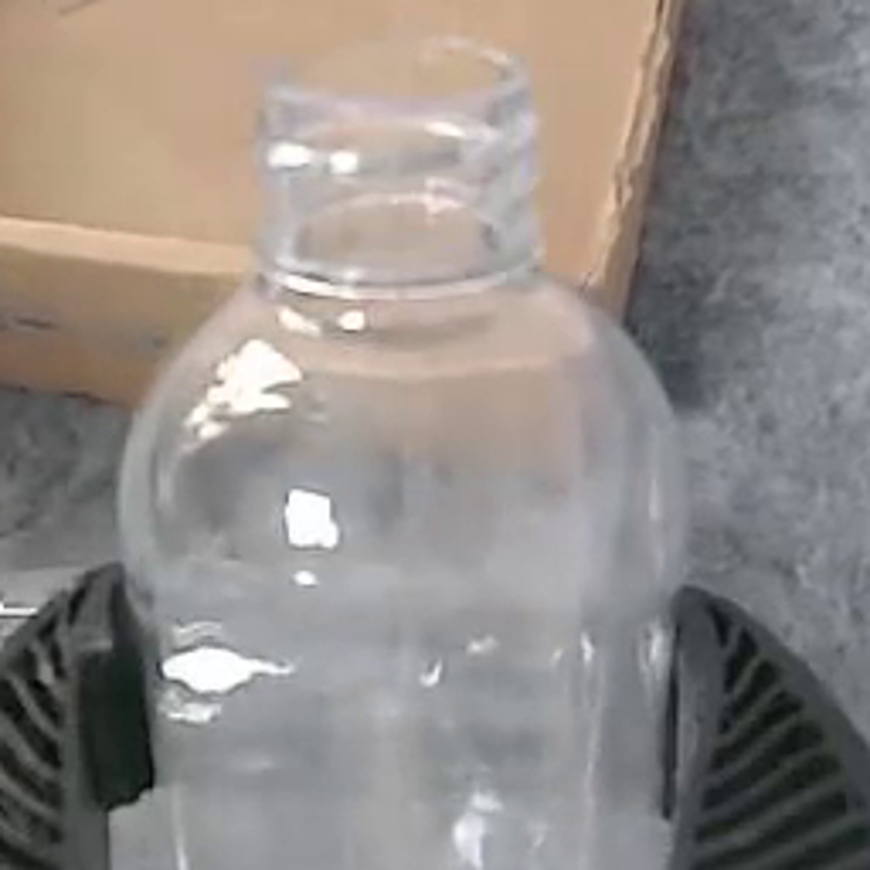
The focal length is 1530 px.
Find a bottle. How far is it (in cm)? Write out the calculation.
Pixel: (433, 824)
Opposite edges: (143, 616), (663, 621)
Apparent size = sqrt((663 - 143)^2 + (621 - 616)^2) = 520 px
True size: about 4.3 cm
Distance from the camera = focal length * true size / apparent size = 1530 * 4.3 / 520 = 12.7 cm
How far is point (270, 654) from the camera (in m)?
0.12
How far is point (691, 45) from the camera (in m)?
0.27
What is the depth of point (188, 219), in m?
0.28
